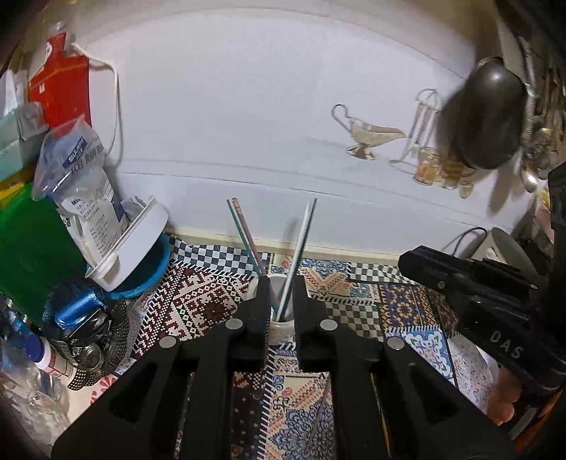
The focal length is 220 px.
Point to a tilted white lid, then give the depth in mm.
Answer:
(134, 248), 249 mm

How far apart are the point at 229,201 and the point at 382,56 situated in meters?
0.36

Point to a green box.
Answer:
(32, 255)

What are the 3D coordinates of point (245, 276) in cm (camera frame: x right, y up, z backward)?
(-7.6, -9.6, -42.2)

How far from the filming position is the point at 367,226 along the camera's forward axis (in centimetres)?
42.5

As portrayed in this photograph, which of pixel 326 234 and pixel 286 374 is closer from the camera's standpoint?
pixel 286 374

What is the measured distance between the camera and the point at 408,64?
0.22 meters

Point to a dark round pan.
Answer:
[490, 117]

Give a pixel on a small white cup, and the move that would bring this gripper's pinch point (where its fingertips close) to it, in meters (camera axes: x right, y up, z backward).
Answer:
(281,301), offset (-0.003, -0.073, -0.180)

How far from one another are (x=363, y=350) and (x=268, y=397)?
0.933ft

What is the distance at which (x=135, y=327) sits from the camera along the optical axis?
28.7 centimetres

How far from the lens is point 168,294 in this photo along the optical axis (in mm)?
355

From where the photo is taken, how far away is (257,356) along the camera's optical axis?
0.221ft

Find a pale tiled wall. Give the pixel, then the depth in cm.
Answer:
[248, 117], 29.3 cm

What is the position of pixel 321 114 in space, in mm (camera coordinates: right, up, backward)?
(56, 169, -289)

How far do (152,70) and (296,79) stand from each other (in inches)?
9.06

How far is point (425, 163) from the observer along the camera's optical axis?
0.33 meters

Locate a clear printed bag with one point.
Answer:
(85, 191)

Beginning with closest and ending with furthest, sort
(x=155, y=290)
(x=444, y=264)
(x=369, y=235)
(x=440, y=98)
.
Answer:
1. (x=444, y=264)
2. (x=440, y=98)
3. (x=155, y=290)
4. (x=369, y=235)

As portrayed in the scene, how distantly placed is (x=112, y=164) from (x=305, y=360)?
477mm

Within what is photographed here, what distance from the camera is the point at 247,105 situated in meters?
0.28

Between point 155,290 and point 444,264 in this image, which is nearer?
point 444,264

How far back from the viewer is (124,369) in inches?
8.78
